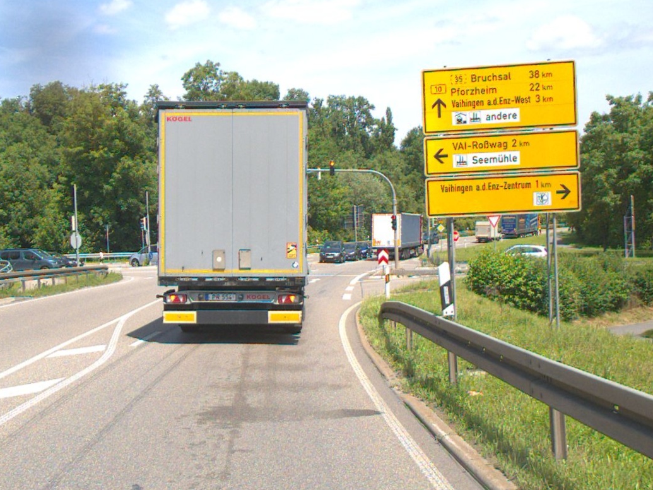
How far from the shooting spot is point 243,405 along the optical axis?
33.6 feet

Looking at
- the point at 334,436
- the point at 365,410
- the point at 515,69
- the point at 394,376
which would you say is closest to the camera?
the point at 334,436

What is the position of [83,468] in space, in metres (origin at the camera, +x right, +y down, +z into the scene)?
(-1.75, 1.54, 7.22)

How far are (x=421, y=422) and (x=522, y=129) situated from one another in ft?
40.4

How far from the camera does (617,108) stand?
82.2 meters

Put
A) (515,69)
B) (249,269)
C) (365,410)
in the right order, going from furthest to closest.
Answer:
(515,69) → (249,269) → (365,410)

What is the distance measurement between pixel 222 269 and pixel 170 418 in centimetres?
756

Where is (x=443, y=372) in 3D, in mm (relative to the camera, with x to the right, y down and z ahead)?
(1407, 1471, 12436)

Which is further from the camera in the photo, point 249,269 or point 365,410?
point 249,269

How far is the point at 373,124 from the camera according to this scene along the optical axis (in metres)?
21.0

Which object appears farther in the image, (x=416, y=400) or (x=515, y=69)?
(x=515, y=69)

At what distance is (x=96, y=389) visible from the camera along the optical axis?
37.0ft

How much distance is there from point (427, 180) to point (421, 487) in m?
14.3

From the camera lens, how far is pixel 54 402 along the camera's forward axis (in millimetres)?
10332

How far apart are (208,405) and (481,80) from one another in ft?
39.6

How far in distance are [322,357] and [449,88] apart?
7.54m

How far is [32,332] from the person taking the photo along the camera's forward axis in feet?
63.1

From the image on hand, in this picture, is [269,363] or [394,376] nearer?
[394,376]

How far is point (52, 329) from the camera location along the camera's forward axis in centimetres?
2010

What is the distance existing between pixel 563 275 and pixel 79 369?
96.5ft

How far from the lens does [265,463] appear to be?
7.49m

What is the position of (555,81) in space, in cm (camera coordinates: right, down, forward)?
(449, -308, 2062)

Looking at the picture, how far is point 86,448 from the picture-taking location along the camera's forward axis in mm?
7942
